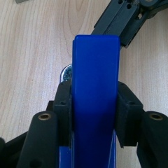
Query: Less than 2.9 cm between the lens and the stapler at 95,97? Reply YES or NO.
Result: NO.
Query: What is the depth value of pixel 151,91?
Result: 16.8 cm.
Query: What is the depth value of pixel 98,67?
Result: 7.2 cm.
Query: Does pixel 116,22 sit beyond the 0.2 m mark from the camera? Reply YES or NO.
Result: NO.
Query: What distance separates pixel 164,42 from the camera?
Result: 18.8 cm.
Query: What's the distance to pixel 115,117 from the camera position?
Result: 7.5 cm.
